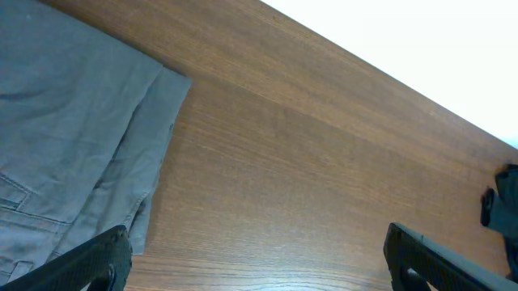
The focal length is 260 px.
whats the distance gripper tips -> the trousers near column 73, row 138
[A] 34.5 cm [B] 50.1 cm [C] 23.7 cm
C

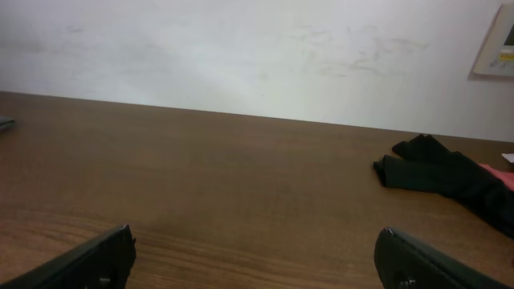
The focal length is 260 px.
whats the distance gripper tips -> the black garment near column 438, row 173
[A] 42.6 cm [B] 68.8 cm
A

